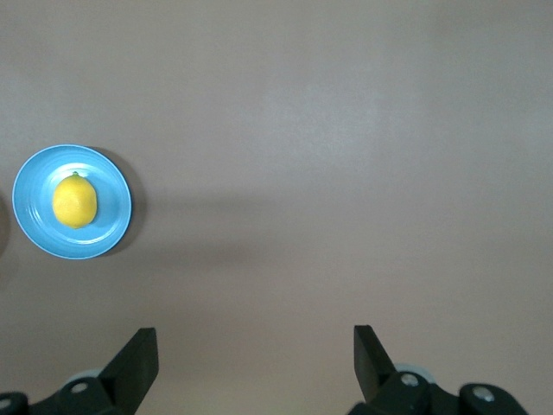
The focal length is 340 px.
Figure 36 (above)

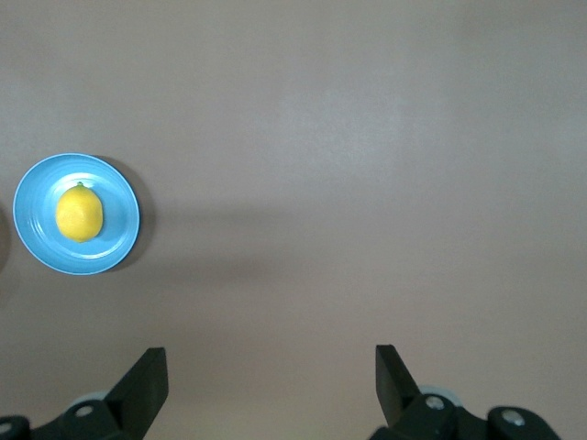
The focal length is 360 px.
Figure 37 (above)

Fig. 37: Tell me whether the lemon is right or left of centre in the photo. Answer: left
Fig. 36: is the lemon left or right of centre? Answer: left
